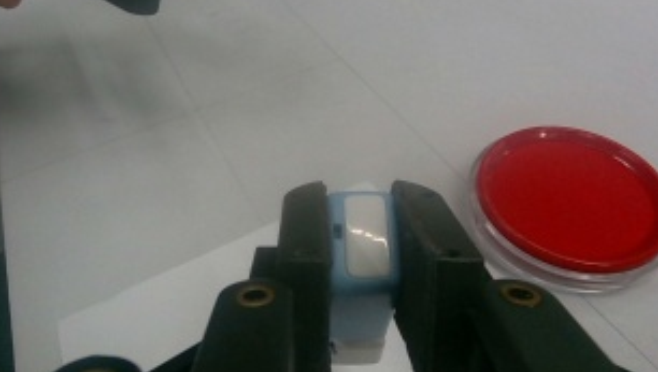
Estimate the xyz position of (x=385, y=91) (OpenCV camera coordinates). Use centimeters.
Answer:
(3.2, -5.3, 26.5)

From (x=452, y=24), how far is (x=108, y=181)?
229 mm

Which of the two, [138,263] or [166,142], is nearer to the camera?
[138,263]

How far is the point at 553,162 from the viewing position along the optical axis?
8.10 inches

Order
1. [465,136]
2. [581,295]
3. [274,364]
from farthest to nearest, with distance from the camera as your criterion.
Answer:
[465,136] → [581,295] → [274,364]

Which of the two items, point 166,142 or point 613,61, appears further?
point 613,61

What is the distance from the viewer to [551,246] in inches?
7.01

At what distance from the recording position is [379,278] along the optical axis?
88 mm

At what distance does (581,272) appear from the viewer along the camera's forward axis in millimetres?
171

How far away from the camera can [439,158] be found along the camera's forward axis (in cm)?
22.9

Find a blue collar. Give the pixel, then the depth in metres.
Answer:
(362,261), 0.089 metres

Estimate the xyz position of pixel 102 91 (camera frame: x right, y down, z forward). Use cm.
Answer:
(-13.7, -5.7, 27.8)

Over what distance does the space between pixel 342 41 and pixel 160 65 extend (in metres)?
0.117

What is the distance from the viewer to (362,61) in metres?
0.285

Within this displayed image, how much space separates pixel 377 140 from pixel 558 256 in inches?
4.01

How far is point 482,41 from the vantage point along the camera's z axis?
0.956 feet

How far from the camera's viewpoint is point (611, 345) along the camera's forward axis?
0.165m

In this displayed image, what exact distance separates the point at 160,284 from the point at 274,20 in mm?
204
